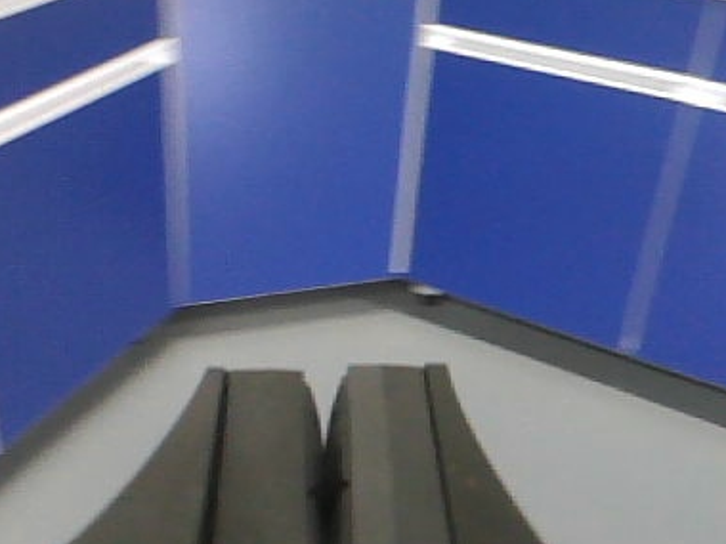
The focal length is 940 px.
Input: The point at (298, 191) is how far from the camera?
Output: Approx. 143.0 cm
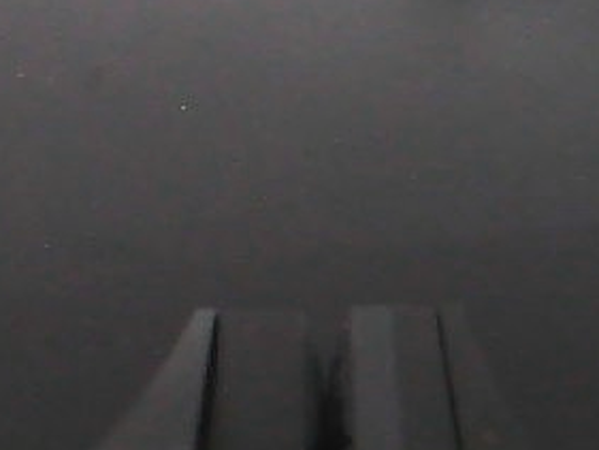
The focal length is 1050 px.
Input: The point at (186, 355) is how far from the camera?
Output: Approx. 10.9 cm
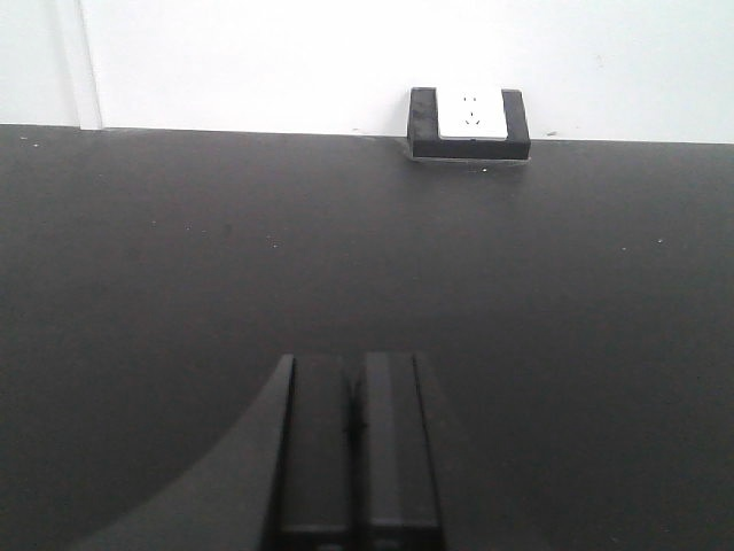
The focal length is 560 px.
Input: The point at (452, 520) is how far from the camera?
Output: Approx. 7.2 cm
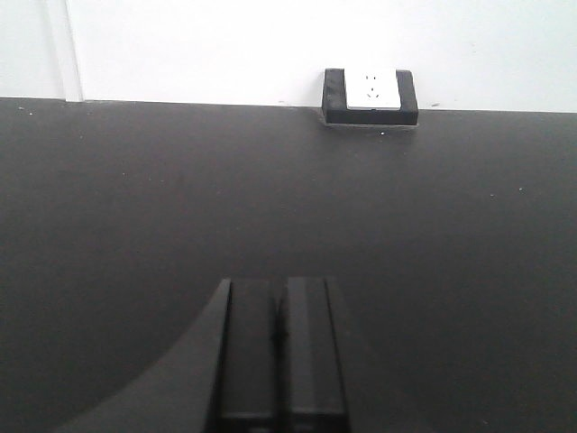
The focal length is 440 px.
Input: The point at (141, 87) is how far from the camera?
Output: Approx. 75.7 cm
